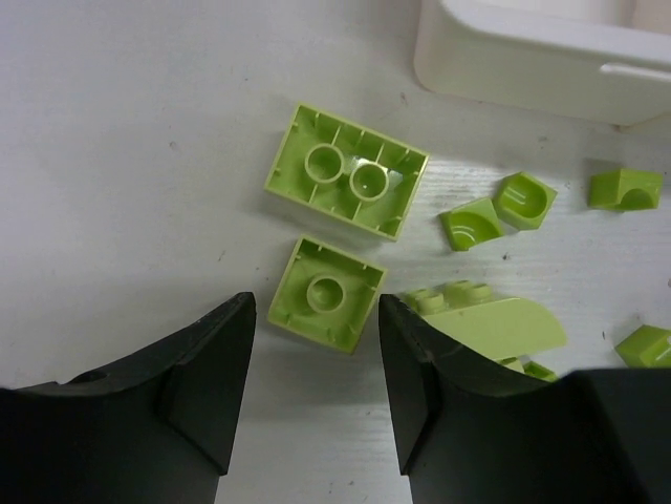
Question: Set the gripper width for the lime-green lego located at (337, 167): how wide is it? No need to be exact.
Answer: The lime-green lego located at (337, 167): about 3 cm.

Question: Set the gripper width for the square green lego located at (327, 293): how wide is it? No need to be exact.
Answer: The square green lego located at (327, 293): about 3 cm.

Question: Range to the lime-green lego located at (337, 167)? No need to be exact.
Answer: Looks like 14 cm.

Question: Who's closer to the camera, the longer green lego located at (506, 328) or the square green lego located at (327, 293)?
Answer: The closer one is the longer green lego.

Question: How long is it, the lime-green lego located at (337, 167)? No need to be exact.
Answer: Roughly 5 cm at its longest.

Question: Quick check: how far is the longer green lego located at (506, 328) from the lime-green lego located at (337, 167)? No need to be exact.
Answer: It comes to 8 cm.

